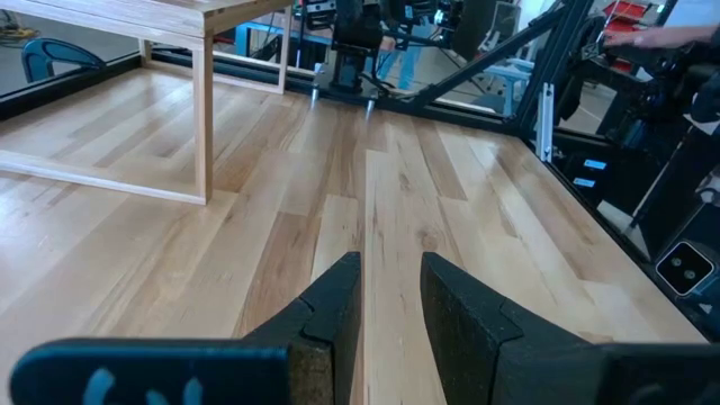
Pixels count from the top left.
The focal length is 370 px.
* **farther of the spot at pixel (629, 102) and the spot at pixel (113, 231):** The spot at pixel (629, 102)
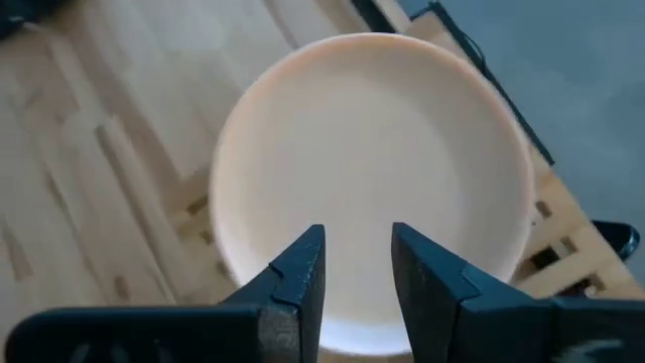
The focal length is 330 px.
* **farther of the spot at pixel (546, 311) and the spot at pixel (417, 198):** The spot at pixel (417, 198)
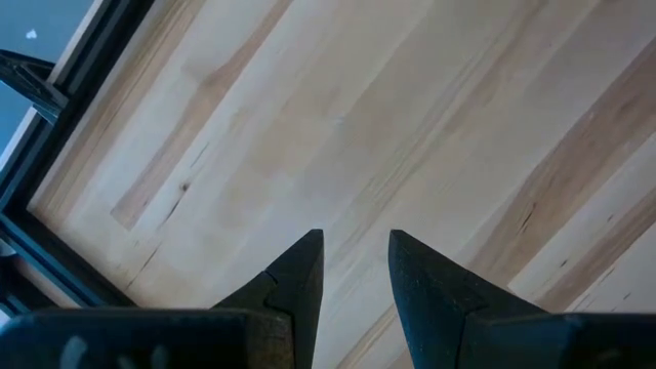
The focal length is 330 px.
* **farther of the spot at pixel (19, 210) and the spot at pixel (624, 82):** The spot at pixel (19, 210)
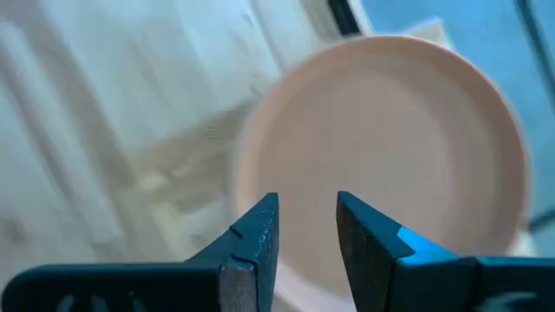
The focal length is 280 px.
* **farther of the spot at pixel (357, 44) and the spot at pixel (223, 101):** The spot at pixel (223, 101)
